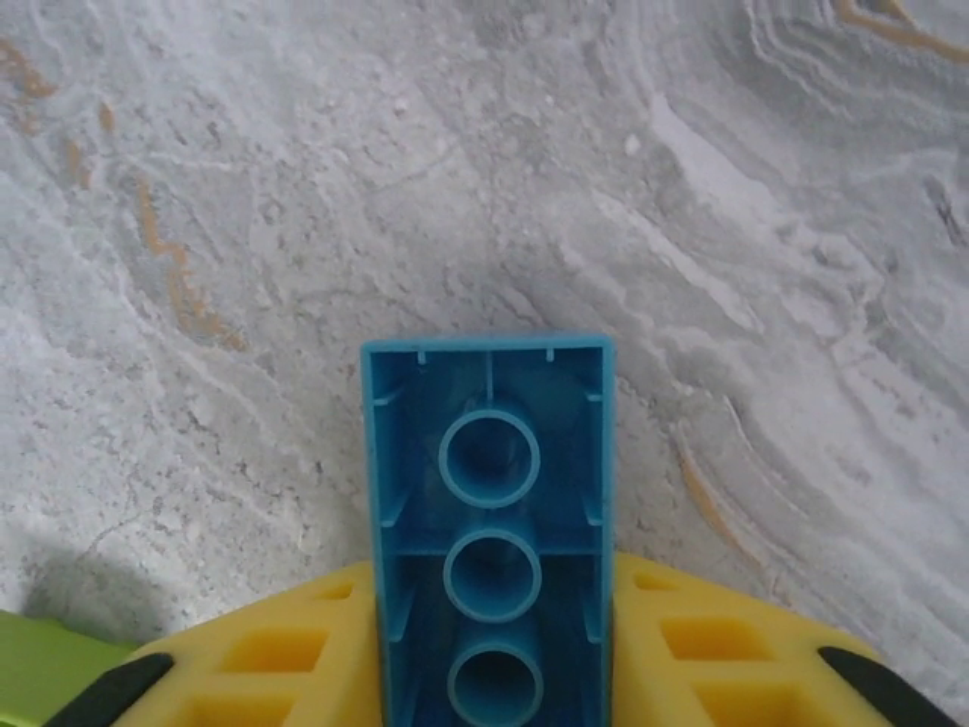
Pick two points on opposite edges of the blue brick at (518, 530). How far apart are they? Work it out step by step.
True size ≈ 3.1 cm
Edge pixels: (373, 530), (610, 530)
Size in the image = 610 − 373 = 237 px
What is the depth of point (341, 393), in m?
0.101
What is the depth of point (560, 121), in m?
0.093
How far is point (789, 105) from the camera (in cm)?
9.0
